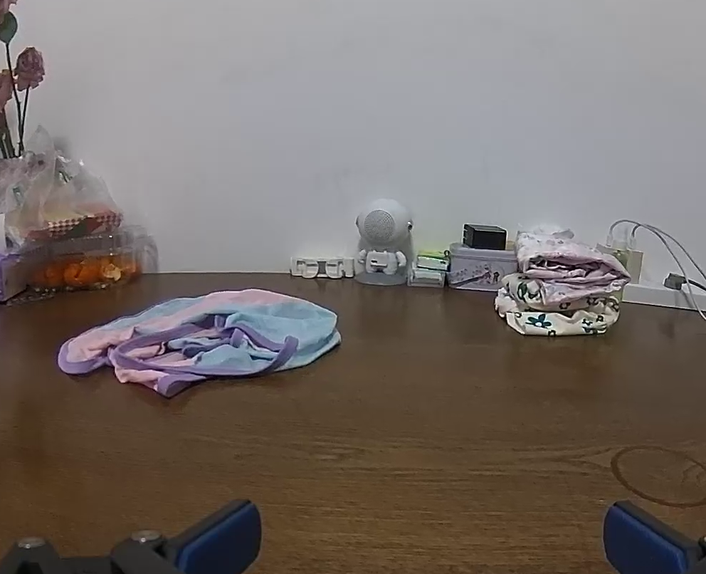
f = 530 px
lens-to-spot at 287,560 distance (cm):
22.6
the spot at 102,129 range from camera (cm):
88.9
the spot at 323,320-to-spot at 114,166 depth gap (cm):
35.8
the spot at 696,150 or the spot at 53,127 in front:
spot at 696,150
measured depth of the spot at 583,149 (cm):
78.9
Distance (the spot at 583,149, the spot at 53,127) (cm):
97.5
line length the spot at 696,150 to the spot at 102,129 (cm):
105.9
